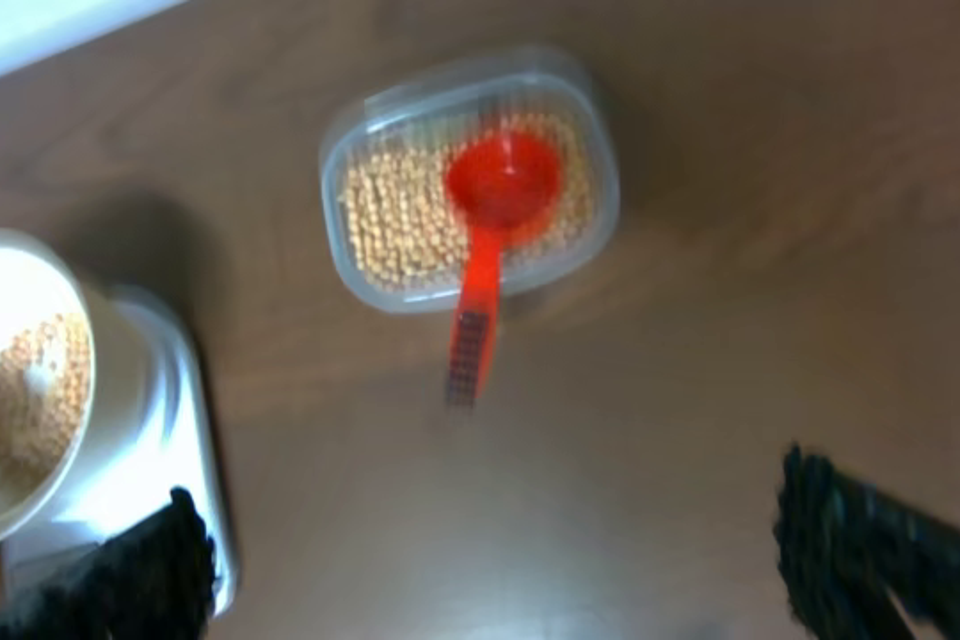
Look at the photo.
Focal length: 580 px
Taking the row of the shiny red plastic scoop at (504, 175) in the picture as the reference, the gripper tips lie below it.
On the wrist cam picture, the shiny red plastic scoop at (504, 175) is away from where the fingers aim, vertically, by 0.7 centimeters up.
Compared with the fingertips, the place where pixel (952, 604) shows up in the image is lower.
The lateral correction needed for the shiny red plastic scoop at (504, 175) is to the right.
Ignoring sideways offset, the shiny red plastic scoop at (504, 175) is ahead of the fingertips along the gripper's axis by 26.9 centimeters.
